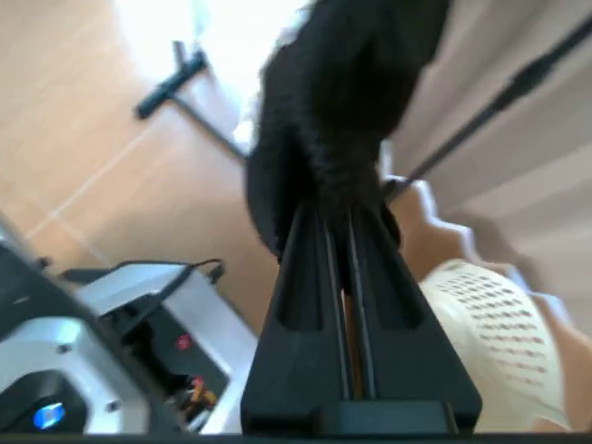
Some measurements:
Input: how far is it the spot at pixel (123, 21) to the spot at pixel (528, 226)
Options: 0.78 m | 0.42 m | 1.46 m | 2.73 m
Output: 1.46 m
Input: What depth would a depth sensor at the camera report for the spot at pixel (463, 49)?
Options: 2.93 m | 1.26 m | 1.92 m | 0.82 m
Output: 0.82 m
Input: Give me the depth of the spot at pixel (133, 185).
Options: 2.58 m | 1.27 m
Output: 1.27 m
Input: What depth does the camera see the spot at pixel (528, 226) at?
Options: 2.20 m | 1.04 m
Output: 1.04 m
